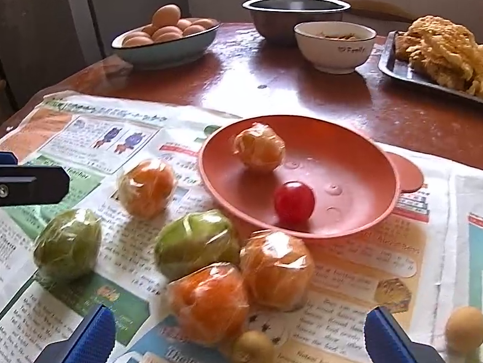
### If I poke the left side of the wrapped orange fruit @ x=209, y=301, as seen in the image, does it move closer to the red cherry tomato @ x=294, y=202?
Yes.

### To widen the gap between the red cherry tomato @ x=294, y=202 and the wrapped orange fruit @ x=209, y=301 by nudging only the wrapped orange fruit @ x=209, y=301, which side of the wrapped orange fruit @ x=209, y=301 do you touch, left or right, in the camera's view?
Right.

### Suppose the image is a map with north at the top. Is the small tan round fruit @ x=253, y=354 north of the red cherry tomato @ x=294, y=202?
No.

